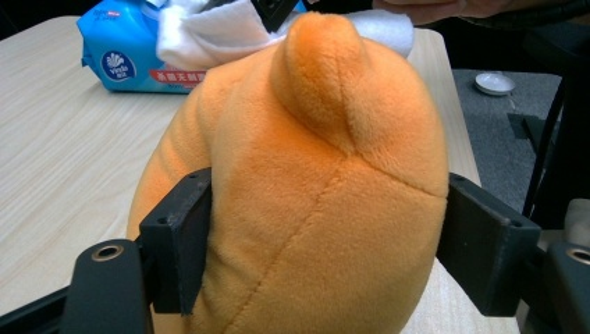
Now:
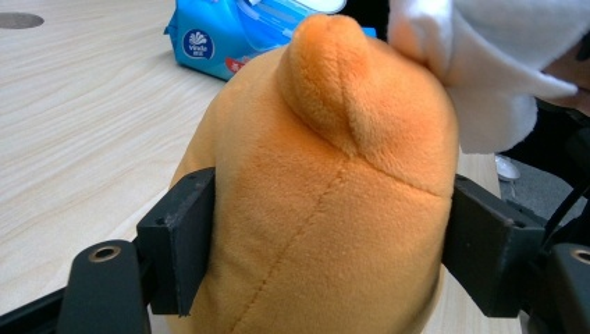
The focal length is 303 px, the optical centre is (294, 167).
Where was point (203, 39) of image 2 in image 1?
[120, 59]
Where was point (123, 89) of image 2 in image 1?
[58, 135]
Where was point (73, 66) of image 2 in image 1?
[3, 127]
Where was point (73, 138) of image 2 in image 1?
[13, 201]
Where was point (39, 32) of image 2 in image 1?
out of view
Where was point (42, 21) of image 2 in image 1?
out of view
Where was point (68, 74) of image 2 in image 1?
[0, 137]
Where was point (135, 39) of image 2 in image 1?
[64, 79]
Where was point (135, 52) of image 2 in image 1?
[65, 92]
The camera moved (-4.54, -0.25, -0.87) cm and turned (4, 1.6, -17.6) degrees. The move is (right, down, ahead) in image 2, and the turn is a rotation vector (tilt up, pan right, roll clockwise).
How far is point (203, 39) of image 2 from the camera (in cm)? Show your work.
Match in image 1: (120, 59)
Lens distortion: small
With the camera's turn undone = (120, 59) rotated by (-4, -1.6, 17.6) degrees = (151, 33)
Parallax in x = 151 - 203 = -52 px
Pixels from centre = 151 - 294 = -143 px
Depth = (focal length · move right - pixels from centre · move ahead) / parallax = (303 · (-4.54) - (-143) · (-0.87)) / (-52) = (-1375.62 - 124.41) / (-52) = -1500.03 / (-52) = 28.8 cm
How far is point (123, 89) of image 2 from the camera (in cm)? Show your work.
Match in image 1: (58, 135)
Lens distortion: small
With the camera's turn undone = (58, 135) rotated by (-4, -1.6, 17.6) degrees = (65, 84)
Parallax in x = 65 - 123 = -58 px
Pixels from centre = 65 - 294 = -229 px
Depth = (focal length · move right - pixels from centre · move ahead) / parallax = (303 · (-4.54) - (-229) · (-0.87)) / (-58) = (-1375.62 - 199.23) / (-58) = -1574.85 / (-58) = 27.2 cm
